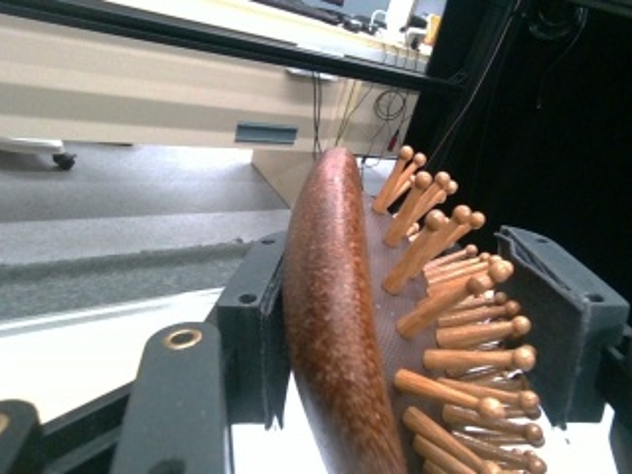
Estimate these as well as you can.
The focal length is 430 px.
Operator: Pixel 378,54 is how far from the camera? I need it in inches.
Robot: 55.1 in
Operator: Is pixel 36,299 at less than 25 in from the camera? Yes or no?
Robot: no
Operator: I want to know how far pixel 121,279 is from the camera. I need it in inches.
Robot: 48.6 in
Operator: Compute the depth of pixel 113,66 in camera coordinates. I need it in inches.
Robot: 43.4 in
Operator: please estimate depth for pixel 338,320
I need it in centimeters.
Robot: 7.0 cm
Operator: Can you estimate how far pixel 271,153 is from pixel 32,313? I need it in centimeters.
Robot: 108.9 cm
